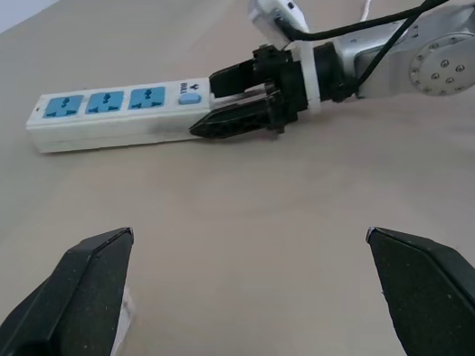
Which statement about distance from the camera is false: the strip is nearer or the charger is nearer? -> The strip is nearer
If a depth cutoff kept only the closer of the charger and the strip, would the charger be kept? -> Yes
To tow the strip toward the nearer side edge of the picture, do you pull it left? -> Yes
